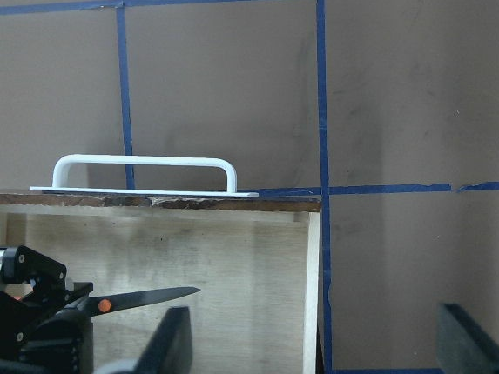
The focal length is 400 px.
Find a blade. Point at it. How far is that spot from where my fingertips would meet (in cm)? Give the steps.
Where the fingertips would meet: pixel (310, 314), depth ≈ 16.0 cm
Blade: pixel (101, 304), depth ≈ 32.3 cm
Forward = object depth − fingertip depth = 32.3 − 16.0 = 16.3 cm
Right of the fingertips ≈ -15.7 cm
Down from the fingertips ≈ 5.4 cm
Total distance = √(forward² + right² + down²) = √(16.3² + (-15.7)² + 5.4²) = 23.3 cm
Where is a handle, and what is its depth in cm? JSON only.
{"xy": [66, 161], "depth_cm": 35.1}
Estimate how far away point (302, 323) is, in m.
0.380
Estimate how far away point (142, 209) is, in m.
0.339
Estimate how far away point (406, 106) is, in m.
0.486
